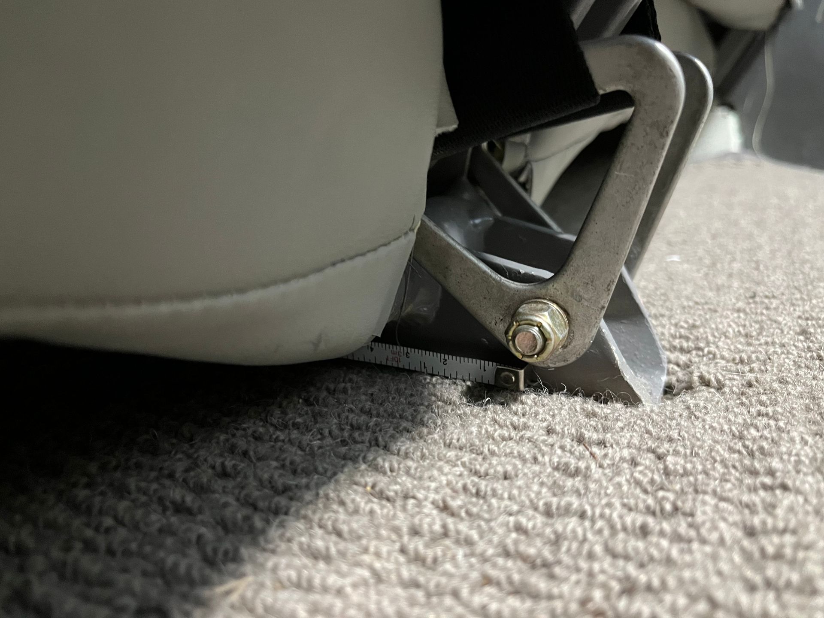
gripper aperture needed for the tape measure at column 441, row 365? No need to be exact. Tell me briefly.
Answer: About 1 cm, judging by the image.
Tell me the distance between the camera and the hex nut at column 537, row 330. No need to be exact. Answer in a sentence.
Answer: It's 34 cm away.
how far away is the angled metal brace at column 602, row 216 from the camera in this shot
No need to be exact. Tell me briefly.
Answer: About 33 cm.
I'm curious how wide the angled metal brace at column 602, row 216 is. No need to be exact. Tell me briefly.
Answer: 9 cm or so.
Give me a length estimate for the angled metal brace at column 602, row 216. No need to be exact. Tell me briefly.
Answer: 14 cm or so.
